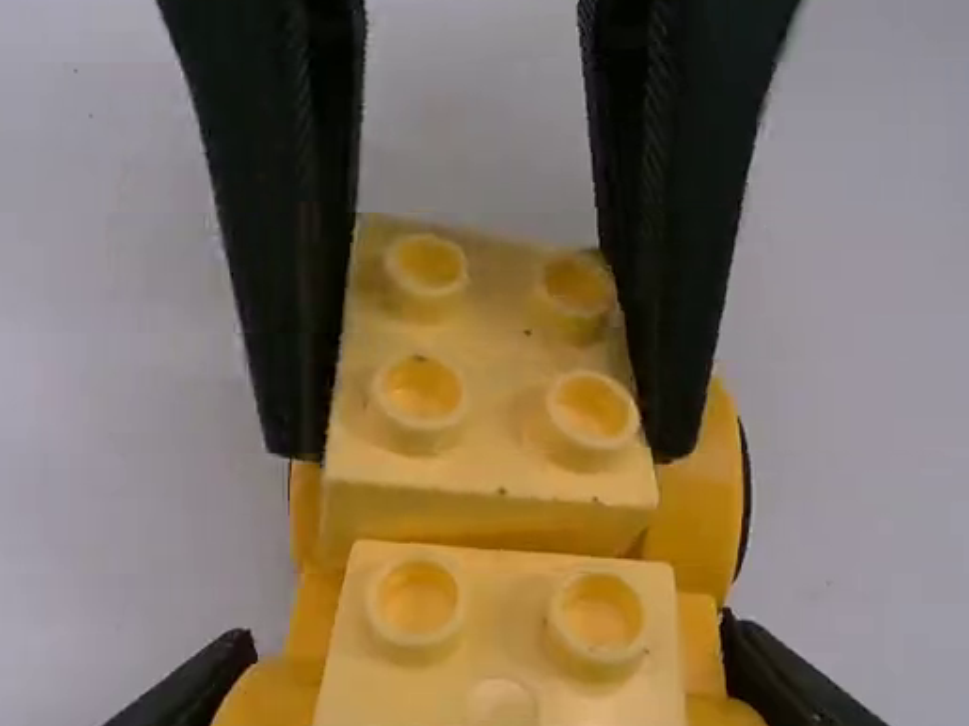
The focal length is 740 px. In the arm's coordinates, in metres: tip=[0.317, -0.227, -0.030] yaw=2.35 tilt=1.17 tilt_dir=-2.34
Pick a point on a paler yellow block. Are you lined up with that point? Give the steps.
Paler yellow block: pixel (501, 702)
Spot straight below the gripper: (490, 666)
Gap right in the image ~ 0.002 m
Gap up in the image ~ -0.015 m
Image right, in the arm's axes = (cos(yaw), sin(yaw)) = (cos(2.35), sin(2.35)) = (-0.703, 0.711)
Image up, in the arm's axes = (-sin(yaw), cos(yaw)) = (-0.711, -0.703)
Move = gap right * image right + gap up * image up = 0.002 * (-0.703, 0.711) + (-0.015) * (-0.711, -0.703) = (0.009, 0.012) m
Goal = tip + move = (0.317, -0.227) + (0.009, 0.012) = (0.326, -0.215) m
Distance to move = sqrt(0.009**2 + 0.012**2) = 0.015 m
Lined up (within 0.02 m)? 0.015 < 0.02, so yes
